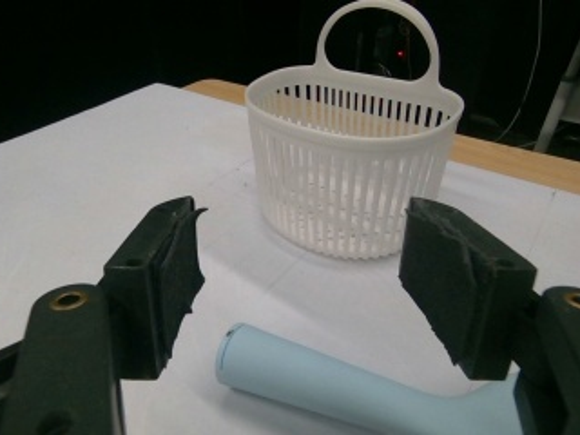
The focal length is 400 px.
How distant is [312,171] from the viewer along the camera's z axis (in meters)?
0.226

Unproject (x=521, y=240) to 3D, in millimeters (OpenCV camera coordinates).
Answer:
(155, 15, 272)

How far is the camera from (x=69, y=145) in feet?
1.371

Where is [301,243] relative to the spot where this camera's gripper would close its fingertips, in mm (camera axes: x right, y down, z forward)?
(5, 11, 157)

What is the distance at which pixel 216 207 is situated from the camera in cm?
31.7

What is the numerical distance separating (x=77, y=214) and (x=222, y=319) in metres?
0.173

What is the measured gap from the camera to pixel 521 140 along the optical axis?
149.6cm

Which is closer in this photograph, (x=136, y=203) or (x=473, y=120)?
(x=136, y=203)

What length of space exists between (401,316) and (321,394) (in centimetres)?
8.2

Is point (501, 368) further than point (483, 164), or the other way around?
point (483, 164)

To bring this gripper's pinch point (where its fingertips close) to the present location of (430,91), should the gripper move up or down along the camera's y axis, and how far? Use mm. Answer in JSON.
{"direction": "up", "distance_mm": 84}

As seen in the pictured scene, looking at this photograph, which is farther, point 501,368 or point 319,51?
point 319,51

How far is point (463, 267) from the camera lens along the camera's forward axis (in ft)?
0.264

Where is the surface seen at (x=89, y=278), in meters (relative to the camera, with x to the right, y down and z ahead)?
(-0.134, 0.041, 0.256)

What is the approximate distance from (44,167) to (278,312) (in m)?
0.304

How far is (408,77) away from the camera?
70.39 inches

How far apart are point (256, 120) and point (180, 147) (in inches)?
7.44

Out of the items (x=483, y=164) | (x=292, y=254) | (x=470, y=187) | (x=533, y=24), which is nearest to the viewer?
(x=292, y=254)

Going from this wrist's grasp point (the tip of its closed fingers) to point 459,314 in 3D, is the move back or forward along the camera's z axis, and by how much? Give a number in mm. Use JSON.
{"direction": "back", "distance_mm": 30}

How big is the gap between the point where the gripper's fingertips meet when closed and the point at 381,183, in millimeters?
119

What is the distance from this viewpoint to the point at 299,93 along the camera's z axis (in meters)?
0.304

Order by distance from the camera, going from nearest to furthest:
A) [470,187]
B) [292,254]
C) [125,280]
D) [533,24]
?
[125,280] < [292,254] < [470,187] < [533,24]

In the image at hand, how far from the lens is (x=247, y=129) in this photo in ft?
1.416

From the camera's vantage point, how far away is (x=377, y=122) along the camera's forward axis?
283mm

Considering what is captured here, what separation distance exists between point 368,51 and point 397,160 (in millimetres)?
1758

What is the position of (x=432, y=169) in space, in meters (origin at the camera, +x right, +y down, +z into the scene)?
(0.081, -0.027, 0.229)

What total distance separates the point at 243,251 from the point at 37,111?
1.860 ft
